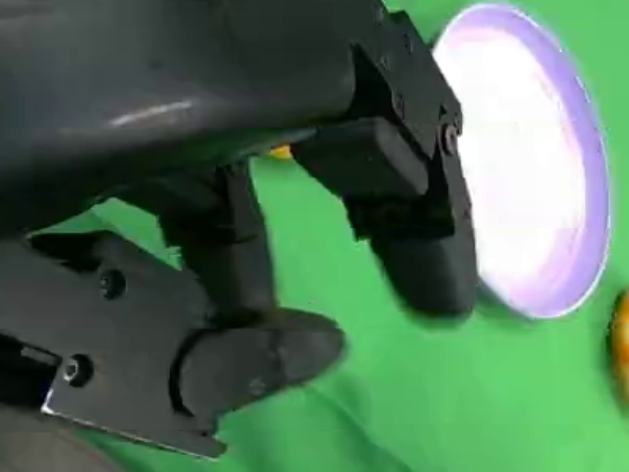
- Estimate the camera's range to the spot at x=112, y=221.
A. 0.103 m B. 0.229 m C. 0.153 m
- B.
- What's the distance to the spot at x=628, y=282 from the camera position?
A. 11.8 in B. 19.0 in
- B.
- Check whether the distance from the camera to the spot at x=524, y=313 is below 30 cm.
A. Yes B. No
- B.
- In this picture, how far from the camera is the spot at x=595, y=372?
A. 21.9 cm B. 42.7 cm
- B.
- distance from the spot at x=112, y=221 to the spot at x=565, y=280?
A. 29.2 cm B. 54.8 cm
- A.
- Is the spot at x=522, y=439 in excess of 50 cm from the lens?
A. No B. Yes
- A.
